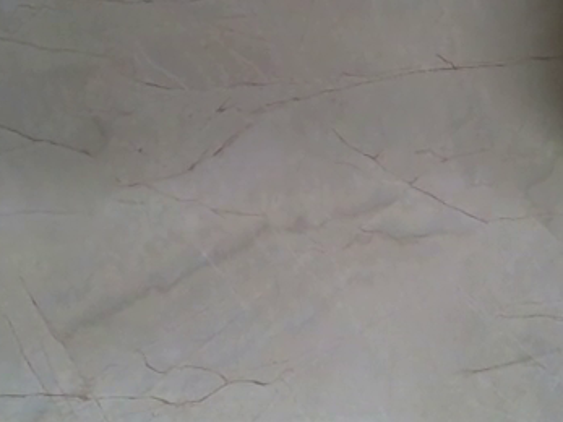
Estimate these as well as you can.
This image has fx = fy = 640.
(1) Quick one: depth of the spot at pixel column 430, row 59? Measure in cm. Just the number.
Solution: 19.9
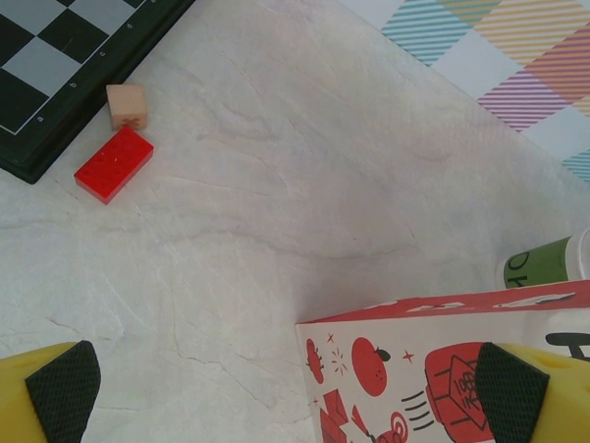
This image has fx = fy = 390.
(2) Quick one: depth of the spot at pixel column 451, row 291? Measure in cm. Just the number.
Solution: 45.1
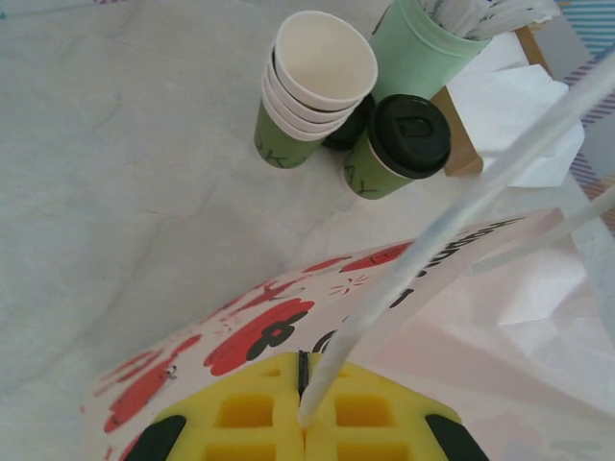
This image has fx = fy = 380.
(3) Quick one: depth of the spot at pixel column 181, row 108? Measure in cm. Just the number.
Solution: 42.1
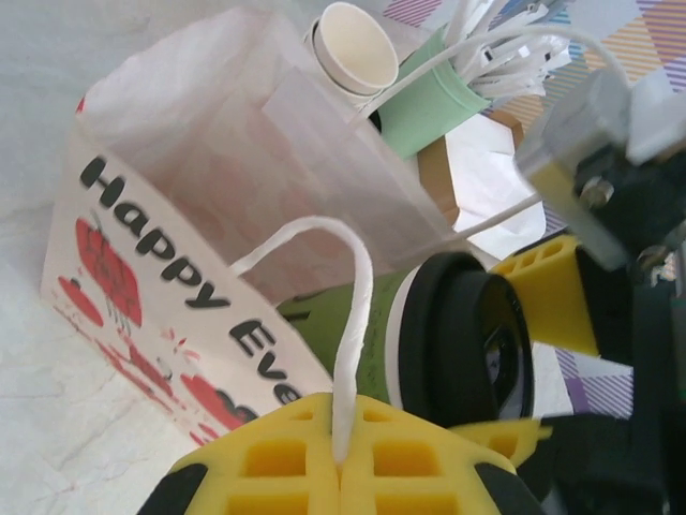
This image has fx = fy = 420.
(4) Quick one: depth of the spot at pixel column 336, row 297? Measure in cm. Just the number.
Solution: 18.8
